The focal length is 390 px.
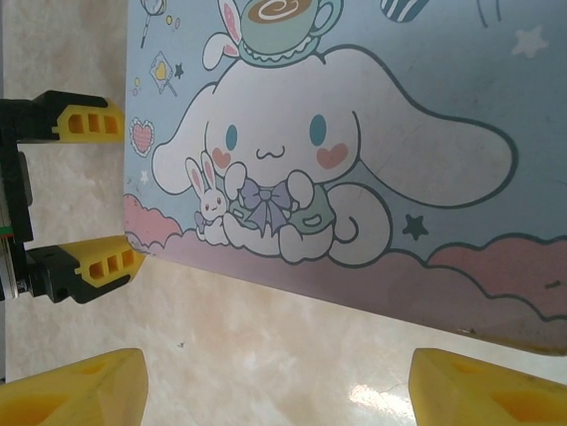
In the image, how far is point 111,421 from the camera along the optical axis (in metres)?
0.075

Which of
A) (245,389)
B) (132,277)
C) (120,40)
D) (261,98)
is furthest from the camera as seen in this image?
(120,40)

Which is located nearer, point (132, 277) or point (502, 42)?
point (502, 42)

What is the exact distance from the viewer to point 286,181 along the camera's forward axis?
0.114 meters

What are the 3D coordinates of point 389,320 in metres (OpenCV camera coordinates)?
(0.046, 0.047, 0.172)

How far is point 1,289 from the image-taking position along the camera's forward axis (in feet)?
0.643

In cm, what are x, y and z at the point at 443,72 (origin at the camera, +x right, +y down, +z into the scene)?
(3.4, -3.0, 8.5)

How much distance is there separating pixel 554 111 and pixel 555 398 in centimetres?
5.1

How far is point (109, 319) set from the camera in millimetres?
344

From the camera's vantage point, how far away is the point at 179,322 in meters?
0.273

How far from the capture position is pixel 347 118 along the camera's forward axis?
101mm

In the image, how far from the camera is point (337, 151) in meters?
0.103

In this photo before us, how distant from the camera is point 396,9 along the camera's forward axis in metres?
0.091

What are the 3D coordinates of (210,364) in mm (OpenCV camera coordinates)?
(-47, 98, 252)

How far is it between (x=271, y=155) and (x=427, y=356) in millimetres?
68

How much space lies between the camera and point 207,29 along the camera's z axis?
0.135 meters

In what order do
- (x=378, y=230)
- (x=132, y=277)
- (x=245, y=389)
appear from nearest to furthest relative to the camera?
(x=378, y=230) < (x=245, y=389) < (x=132, y=277)

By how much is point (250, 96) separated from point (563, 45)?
0.080 meters

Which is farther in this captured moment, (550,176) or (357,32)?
(357,32)

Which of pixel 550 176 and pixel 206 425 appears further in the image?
pixel 206 425

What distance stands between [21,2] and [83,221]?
33.6 centimetres

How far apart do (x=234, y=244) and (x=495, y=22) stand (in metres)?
0.090

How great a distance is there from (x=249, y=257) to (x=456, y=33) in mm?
81
